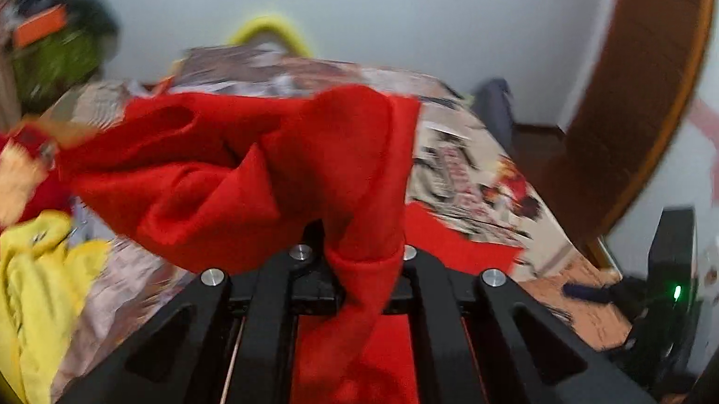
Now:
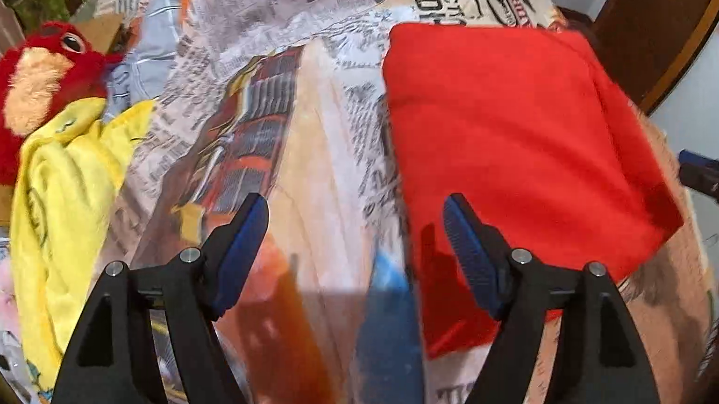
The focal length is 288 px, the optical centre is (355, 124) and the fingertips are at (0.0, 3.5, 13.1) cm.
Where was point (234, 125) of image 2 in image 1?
[172, 285]
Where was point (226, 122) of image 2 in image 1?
[166, 280]
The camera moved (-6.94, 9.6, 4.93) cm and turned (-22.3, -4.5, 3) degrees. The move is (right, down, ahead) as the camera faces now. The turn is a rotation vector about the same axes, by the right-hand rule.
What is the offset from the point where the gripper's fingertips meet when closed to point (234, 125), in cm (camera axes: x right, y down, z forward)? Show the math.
Match in image 1: (172, 285)
Lens distortion: too large to triangulate
Estimated depth ≈ 29.4 cm
Right of the camera ≈ -13.1 cm
Down from the camera ≈ 0.1 cm
Offset = (right, down, depth) − fingertips = (-13.1, 0.1, 29.4) − (0.0, 3.5, 13.1) = (-13.1, -3.4, 16.3) cm
Between the fingers? no
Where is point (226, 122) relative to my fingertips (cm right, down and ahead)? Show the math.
Match in image 1: (166, 280)
Lens distortion: too large to triangulate
Estimated depth ≈ 30.0 cm
Right of the camera ≈ -14.4 cm
Down from the camera ≈ -0.2 cm
Offset = (right, down, depth) − fingertips = (-14.4, -0.2, 30.0) − (0.0, 3.5, 13.1) = (-14.4, -3.7, 16.9) cm
Between the fingers? no
